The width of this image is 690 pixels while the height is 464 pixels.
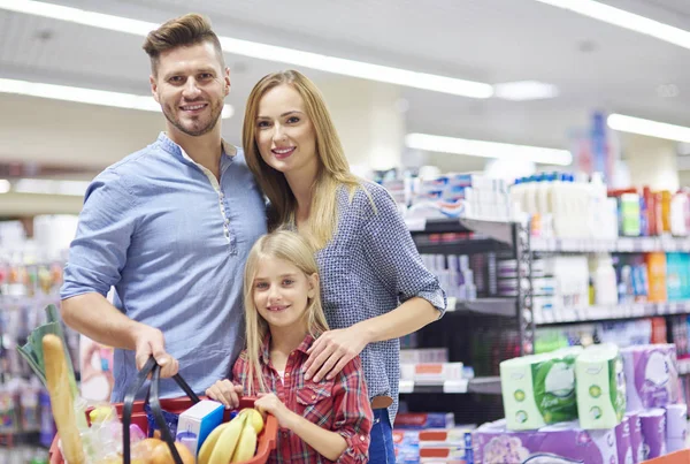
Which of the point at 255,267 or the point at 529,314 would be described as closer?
the point at 255,267

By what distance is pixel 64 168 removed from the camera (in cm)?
1286

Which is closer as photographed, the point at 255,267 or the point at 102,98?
the point at 255,267

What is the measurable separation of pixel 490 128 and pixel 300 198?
13980mm

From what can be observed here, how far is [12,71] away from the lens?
10.3 meters

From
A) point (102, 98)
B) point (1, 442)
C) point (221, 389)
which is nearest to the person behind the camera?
point (221, 389)

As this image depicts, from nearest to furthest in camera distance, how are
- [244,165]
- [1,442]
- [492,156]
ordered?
[244,165] → [1,442] → [492,156]

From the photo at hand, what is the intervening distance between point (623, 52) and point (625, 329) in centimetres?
573

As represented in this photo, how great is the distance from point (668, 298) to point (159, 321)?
5.11 meters

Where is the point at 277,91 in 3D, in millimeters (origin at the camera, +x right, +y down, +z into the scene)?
(-175, -364, 2246)

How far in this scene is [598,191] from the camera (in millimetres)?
5590

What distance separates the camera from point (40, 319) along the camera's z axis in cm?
608

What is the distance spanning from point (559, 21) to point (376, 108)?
2962mm

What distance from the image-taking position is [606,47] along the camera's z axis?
10.4 m

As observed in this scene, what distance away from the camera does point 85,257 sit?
6.77ft

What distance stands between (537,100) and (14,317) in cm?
969

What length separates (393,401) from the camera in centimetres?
227

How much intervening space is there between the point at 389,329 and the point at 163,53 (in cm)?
91

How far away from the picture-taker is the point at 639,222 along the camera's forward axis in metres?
6.03

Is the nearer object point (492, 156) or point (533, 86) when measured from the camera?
point (533, 86)

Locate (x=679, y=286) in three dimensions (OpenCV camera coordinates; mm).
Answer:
(2505, 405, 6488)

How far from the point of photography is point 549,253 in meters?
5.23

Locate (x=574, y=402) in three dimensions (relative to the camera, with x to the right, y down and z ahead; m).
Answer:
(0.90, 0.67, 3.39)
